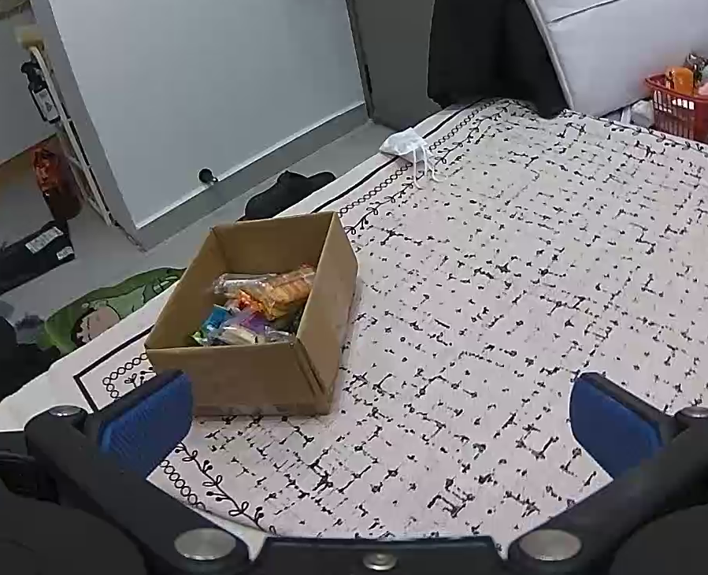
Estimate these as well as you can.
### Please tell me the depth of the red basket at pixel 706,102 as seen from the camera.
approximately 68.8 centimeters

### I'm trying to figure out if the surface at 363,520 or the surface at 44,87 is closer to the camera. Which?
the surface at 363,520

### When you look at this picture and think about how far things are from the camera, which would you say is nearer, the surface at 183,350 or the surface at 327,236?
the surface at 183,350

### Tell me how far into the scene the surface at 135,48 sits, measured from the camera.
approximately 145.8 centimeters

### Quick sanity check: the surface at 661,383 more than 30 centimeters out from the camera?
yes

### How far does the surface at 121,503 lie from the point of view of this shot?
approximately 6.6 centimeters

